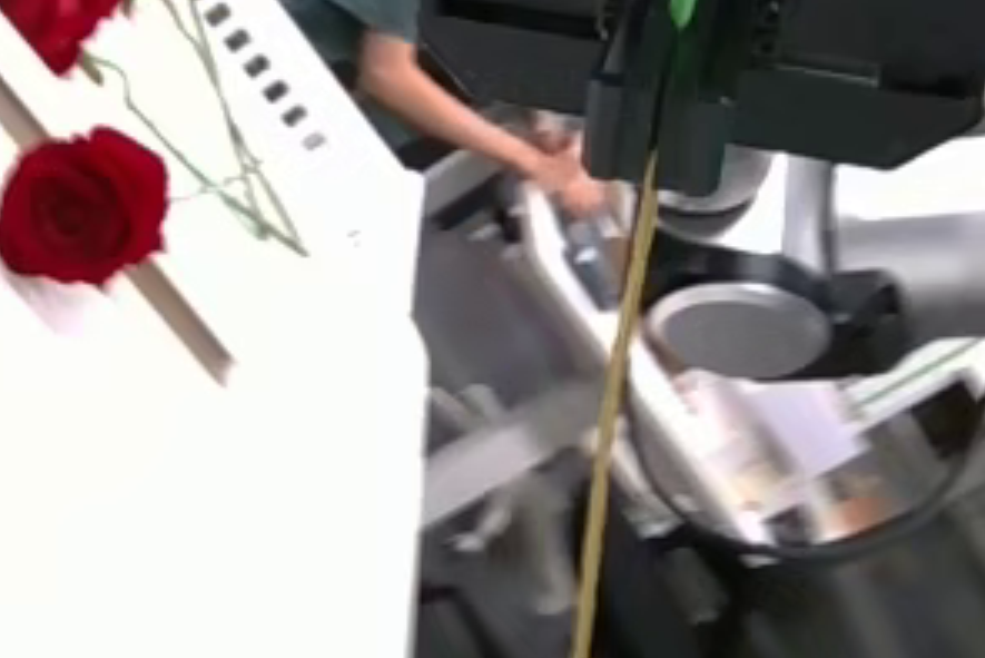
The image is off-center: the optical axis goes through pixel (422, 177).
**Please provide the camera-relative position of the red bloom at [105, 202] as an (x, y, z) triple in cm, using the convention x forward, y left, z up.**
69.8, 16.9, -1.3

